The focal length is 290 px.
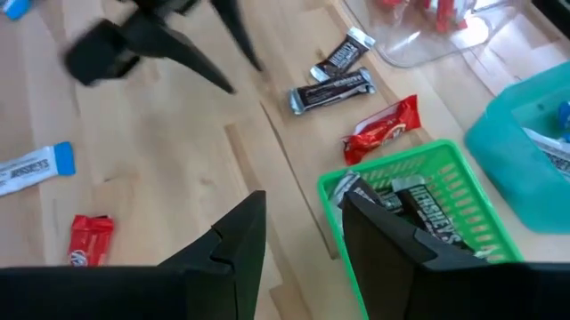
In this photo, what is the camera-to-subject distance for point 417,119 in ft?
0.92

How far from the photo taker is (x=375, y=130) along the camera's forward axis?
268 millimetres

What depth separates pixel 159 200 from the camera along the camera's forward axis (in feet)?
0.85

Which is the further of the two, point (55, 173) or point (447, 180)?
point (55, 173)

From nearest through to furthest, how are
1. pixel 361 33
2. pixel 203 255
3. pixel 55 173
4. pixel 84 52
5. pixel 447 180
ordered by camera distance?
pixel 203 255 → pixel 84 52 → pixel 447 180 → pixel 55 173 → pixel 361 33

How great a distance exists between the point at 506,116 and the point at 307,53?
19.6 centimetres

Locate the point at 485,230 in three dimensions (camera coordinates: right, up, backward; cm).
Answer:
(14.4, -5.2, -20.5)

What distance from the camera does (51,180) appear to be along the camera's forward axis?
26.7cm

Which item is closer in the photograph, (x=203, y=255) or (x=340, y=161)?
(x=203, y=255)

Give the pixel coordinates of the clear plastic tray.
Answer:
(419, 53)

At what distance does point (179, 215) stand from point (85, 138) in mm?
128

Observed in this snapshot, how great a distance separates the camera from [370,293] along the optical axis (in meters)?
0.08

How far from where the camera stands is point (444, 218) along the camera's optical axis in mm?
227

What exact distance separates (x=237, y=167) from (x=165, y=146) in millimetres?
74

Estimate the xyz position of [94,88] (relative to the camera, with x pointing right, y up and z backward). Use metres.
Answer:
(-0.201, 0.074, -0.306)

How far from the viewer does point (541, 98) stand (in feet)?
0.97

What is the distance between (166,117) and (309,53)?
0.549ft

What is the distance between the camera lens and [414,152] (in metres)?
0.22
